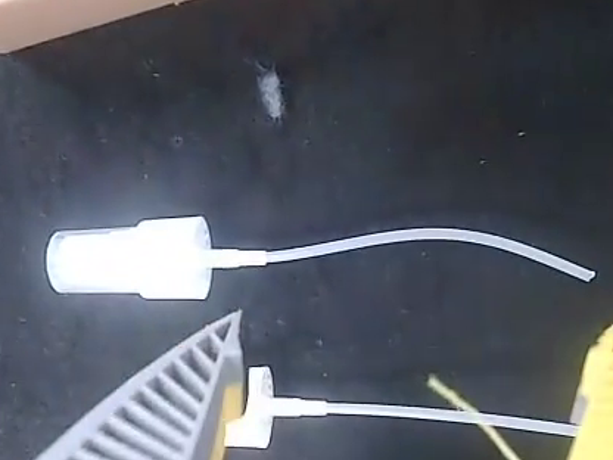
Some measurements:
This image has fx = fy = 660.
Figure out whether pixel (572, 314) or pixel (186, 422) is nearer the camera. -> pixel (186, 422)
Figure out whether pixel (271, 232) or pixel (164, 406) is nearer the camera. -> pixel (164, 406)
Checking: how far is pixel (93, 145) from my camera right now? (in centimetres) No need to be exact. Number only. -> 23
